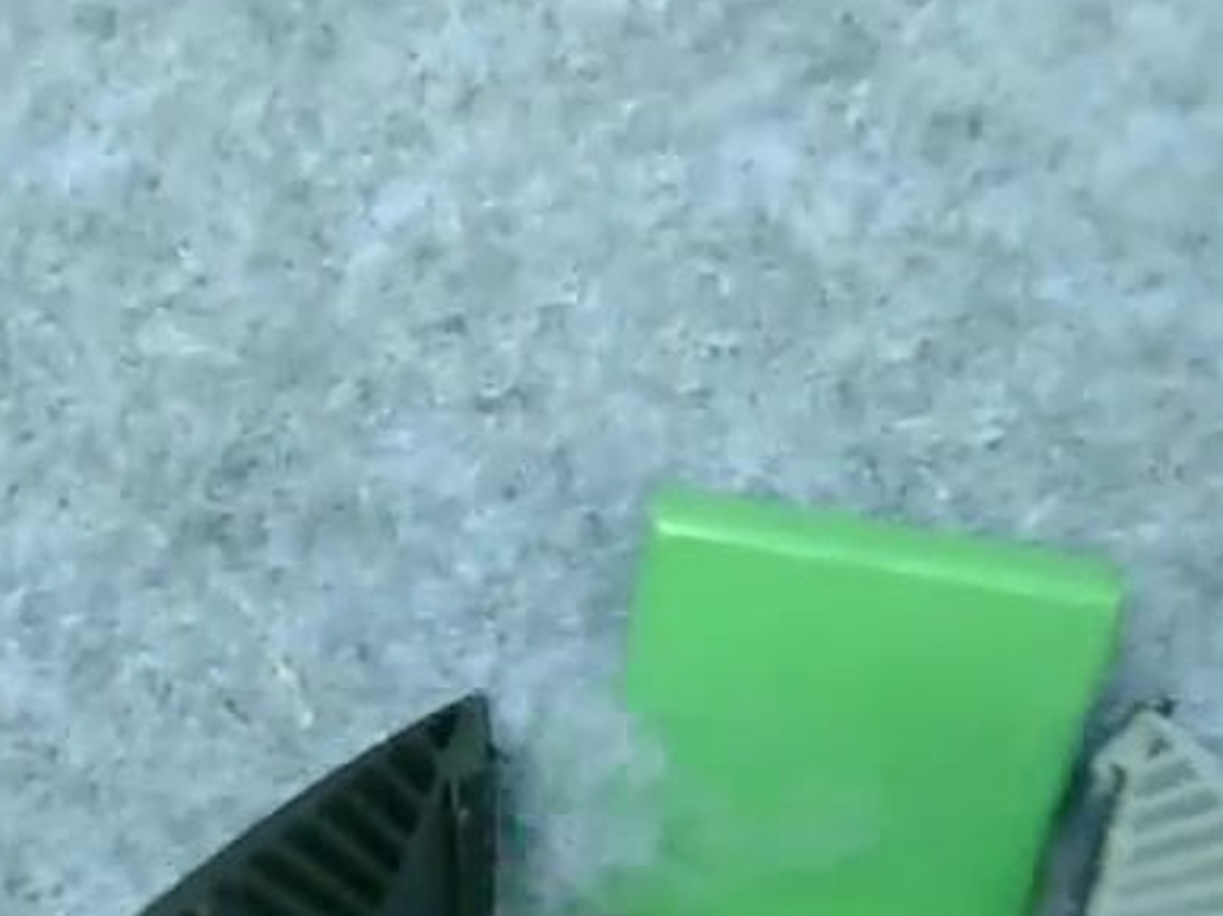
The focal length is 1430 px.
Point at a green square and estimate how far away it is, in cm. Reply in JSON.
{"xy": [863, 692], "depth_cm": 10.6}
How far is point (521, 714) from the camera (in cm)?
11.9
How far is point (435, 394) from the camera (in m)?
0.11
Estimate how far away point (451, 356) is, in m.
0.11
